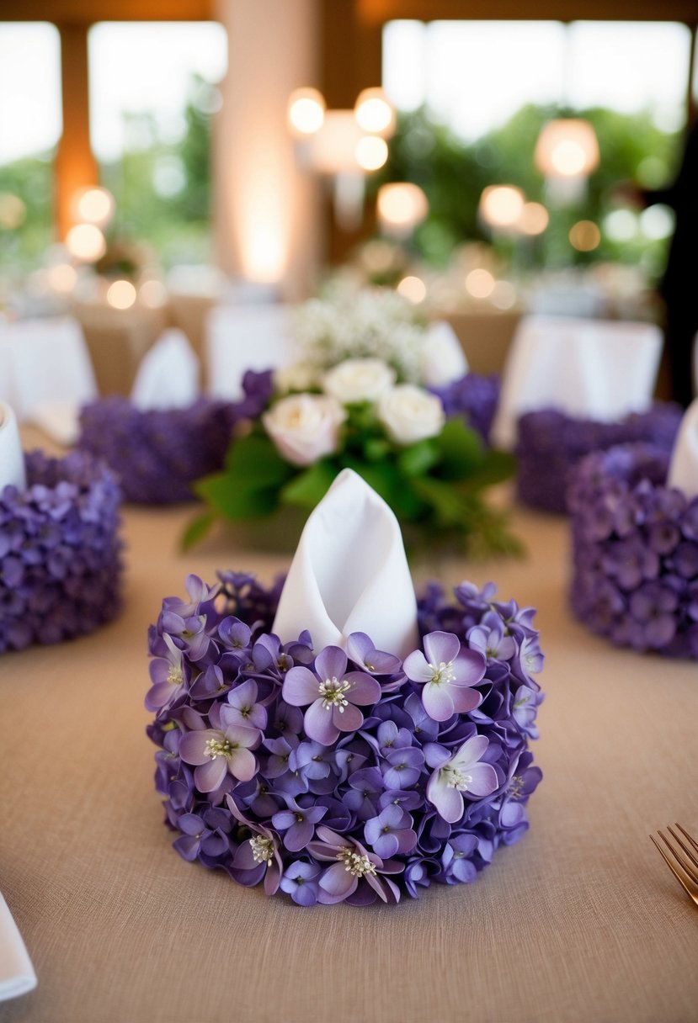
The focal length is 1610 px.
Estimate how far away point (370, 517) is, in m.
0.840
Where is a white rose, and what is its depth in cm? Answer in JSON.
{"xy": [304, 426], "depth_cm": 110.2}
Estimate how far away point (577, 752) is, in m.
0.891
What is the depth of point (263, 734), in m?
0.783
